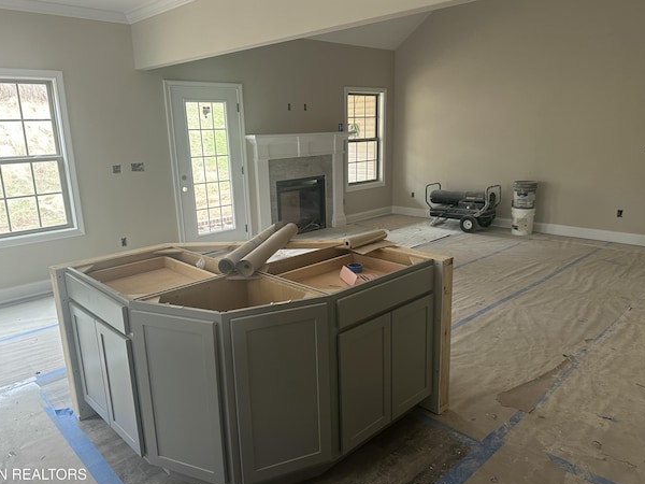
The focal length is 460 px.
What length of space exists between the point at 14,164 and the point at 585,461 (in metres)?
5.29

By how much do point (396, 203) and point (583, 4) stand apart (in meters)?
4.23

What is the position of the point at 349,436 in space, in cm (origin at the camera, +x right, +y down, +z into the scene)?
(13, 93, 219)

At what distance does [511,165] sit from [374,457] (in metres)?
6.10

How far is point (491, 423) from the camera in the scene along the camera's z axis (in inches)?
104

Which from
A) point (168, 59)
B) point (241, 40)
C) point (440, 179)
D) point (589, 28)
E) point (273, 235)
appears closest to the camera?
point (273, 235)

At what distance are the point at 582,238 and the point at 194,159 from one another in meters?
5.66

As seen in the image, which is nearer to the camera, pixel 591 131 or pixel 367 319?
pixel 367 319

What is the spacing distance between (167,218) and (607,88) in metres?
6.12

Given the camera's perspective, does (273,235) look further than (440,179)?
No

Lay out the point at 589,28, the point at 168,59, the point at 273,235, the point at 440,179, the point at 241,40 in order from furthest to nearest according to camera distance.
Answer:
1. the point at 440,179
2. the point at 589,28
3. the point at 168,59
4. the point at 241,40
5. the point at 273,235

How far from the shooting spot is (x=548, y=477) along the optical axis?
87.9 inches

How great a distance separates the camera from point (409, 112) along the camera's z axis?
27.4 feet

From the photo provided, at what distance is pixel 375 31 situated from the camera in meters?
7.41

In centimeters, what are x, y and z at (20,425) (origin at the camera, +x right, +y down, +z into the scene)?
(-179, 109, 271)

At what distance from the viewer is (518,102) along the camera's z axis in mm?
7044

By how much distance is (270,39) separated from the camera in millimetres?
3685

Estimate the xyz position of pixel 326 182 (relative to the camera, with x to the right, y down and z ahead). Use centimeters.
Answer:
(6, -99, 760)

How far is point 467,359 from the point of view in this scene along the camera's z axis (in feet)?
11.1

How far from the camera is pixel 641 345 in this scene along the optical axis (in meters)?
3.51

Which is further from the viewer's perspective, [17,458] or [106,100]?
[106,100]

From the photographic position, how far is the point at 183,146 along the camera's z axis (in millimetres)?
5732

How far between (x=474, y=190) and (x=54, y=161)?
6171mm
